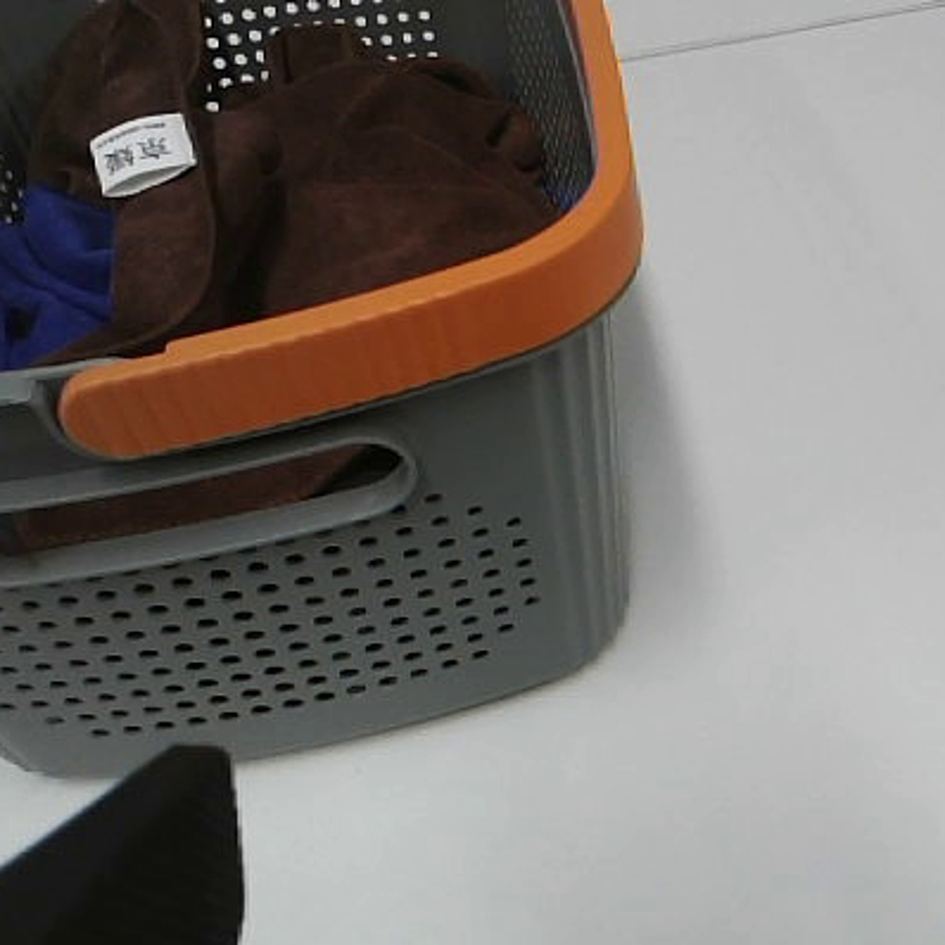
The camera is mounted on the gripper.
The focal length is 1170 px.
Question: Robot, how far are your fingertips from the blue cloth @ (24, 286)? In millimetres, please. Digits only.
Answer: 421

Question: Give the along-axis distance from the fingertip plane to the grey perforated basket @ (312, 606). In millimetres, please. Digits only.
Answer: 210

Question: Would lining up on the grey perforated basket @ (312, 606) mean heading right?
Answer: No

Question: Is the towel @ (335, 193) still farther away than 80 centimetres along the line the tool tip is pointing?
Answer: No

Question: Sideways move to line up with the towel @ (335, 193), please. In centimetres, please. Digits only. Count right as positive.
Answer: -9.8

